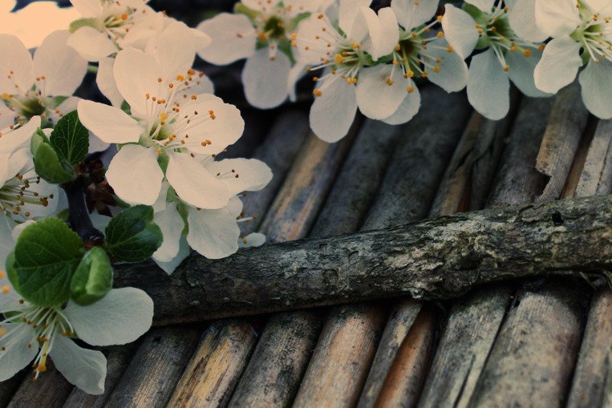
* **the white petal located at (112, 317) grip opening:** 8 millimetres
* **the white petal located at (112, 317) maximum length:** 15 millimetres
